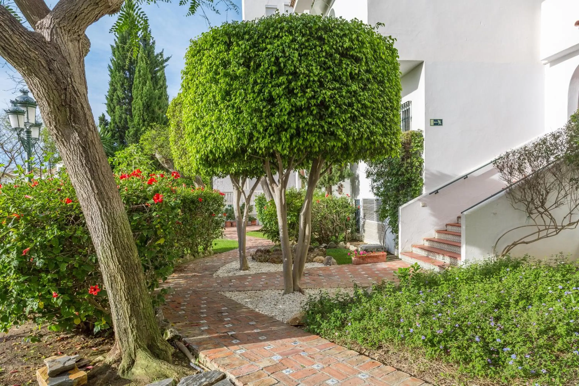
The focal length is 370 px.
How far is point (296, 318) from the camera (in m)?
4.664
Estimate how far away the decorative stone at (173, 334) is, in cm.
414.8
